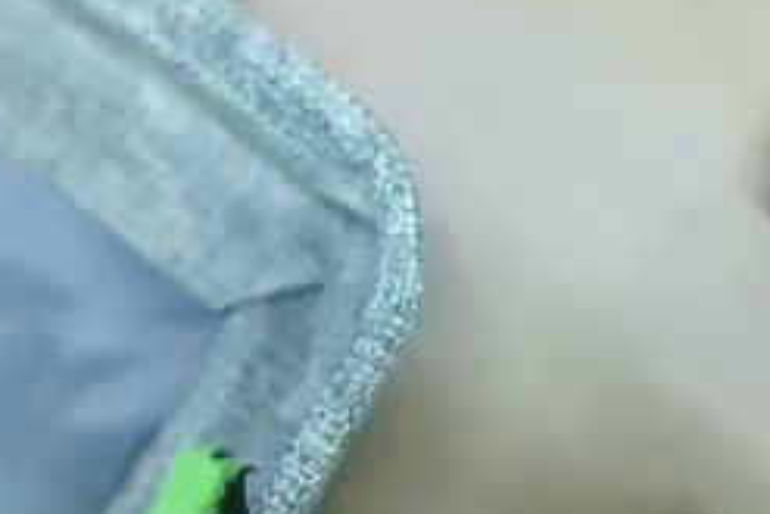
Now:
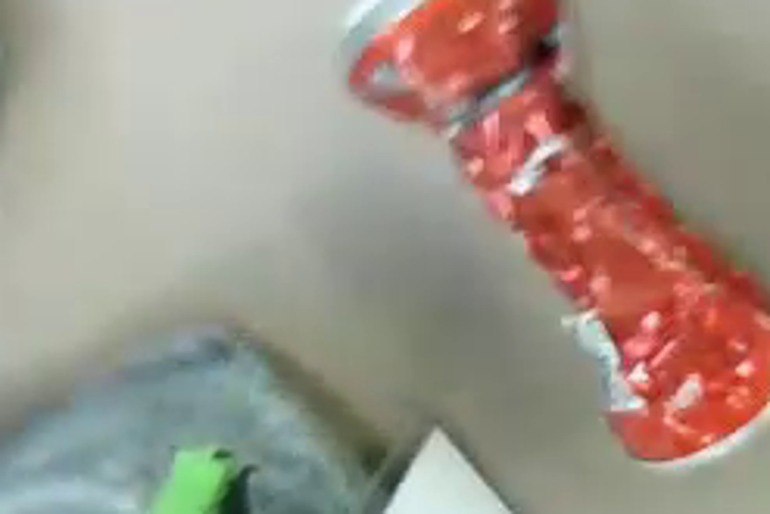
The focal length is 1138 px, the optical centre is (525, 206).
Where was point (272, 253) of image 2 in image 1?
[728, 429]
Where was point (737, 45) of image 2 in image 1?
out of view
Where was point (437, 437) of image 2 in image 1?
out of view
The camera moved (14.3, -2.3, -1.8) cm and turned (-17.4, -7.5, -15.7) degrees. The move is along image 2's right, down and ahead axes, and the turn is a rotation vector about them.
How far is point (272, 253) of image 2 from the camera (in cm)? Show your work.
Same point in image 1: (728, 429)
Lens distortion: small
With the camera's turn undone = (728, 429) rotated by (17.4, 7.5, 15.7) degrees = (858, 153)
Shift in x = 858 - 272 = 586 px
Pixels from centre = 858 - 525 = 333 px
Depth = (focal length * move right - pixels from centre * move ahead) / shift = (1138 * 14.3 - 333 * (-1.8)) / 586 = (16273.4 - (-599.4)) / 586 = 16872.8 / 586 = 28.8 cm
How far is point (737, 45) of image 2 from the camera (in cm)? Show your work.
Same point in image 1: out of view, so can't triangulate
Depth: about 27.3 cm
